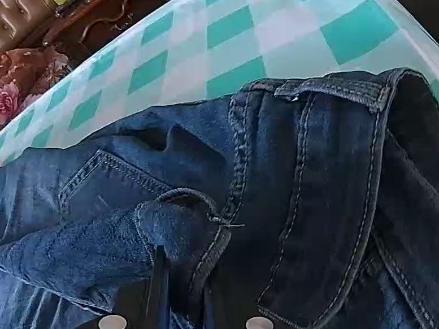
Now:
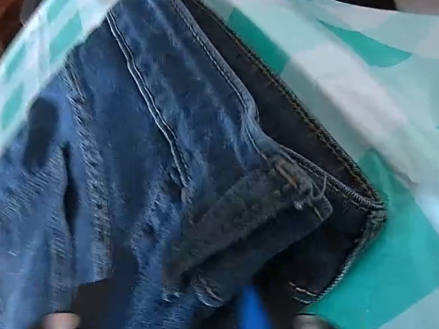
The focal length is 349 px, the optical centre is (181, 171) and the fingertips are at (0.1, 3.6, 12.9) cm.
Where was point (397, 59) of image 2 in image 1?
out of view
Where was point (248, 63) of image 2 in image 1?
out of view
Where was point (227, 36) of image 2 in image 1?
[433, 106]
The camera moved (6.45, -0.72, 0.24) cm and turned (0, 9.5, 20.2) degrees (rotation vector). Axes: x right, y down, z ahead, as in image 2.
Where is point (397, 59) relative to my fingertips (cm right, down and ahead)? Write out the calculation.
Match in image 1: out of view, so can't triangulate
Depth by eye ≈ 17.5 cm
Right of the camera ≈ 13.1 cm
Down from the camera ≈ -6.8 cm
Offset = (right, down, depth) - fingertips = (13.1, -6.8, 17.5) - (0.1, 3.6, 12.9) = (13.0, -10.4, 4.6) cm
Between the fingers? no
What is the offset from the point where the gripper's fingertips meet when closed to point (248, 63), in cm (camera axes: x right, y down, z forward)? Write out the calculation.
Match in image 1: out of view, so can't triangulate
Depth by eye ≈ 14.7 cm
Right of the camera ≈ 3.0 cm
Down from the camera ≈ -4.8 cm
Offset = (right, down, depth) - fingertips = (3.0, -4.8, 14.7) - (0.1, 3.6, 12.9) = (2.9, -8.4, 1.8) cm
Between the fingers? no
